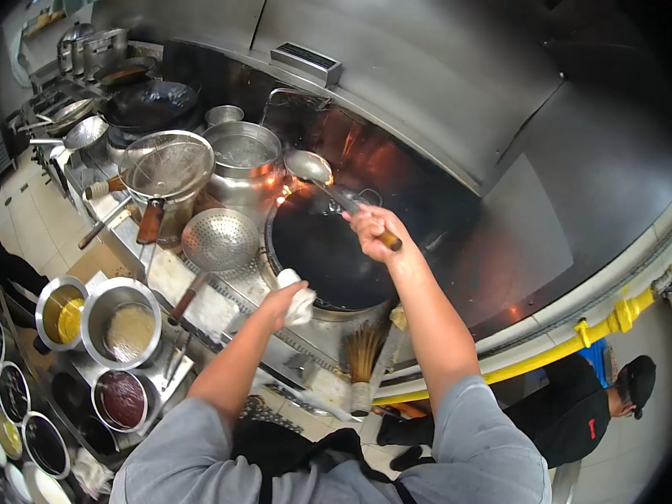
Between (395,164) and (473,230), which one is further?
(395,164)

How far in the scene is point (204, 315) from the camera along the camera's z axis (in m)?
0.58

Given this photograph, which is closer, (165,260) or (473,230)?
(165,260)

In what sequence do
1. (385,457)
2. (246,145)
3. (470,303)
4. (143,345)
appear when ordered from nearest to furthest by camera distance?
(470,303) → (143,345) → (246,145) → (385,457)

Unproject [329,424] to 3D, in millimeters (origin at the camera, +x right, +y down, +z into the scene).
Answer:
(-19, 940, 1187)

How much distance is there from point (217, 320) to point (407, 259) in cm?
47.5

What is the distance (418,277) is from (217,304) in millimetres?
489

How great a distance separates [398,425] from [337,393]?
3.394ft

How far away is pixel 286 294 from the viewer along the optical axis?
513mm

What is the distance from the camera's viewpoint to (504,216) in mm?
651

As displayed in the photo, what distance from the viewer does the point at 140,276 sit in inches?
24.57

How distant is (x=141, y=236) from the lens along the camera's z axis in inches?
14.52

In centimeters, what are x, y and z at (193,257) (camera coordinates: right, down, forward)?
(-40.9, 1.4, 66.6)

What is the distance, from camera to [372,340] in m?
0.71

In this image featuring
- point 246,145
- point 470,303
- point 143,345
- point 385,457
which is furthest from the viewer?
point 385,457

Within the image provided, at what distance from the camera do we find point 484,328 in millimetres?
489

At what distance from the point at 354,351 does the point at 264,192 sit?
655 millimetres

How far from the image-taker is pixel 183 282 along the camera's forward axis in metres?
0.59

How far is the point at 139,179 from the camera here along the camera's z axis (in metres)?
0.52

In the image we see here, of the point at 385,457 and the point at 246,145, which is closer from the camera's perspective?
the point at 246,145

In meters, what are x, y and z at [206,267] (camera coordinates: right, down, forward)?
(-0.380, 0.044, 0.696)

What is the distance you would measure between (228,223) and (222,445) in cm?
68.3

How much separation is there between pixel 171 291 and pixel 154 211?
241 millimetres
